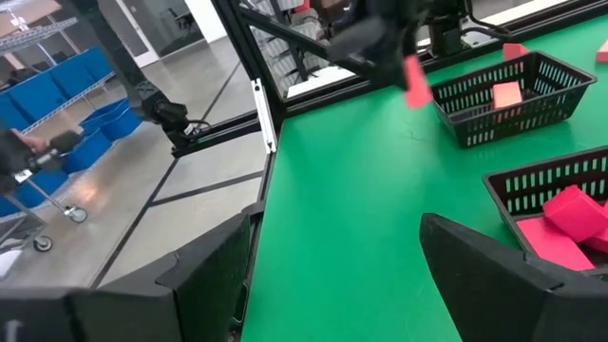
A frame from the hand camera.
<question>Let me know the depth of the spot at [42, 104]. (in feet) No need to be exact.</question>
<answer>8</answer>
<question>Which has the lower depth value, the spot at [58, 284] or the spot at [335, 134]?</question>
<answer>spot at [335, 134]</answer>
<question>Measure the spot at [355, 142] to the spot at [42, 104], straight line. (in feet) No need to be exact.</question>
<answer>10</answer>
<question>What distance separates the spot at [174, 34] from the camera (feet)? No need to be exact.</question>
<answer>16</answer>
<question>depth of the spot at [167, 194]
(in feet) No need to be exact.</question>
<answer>7</answer>
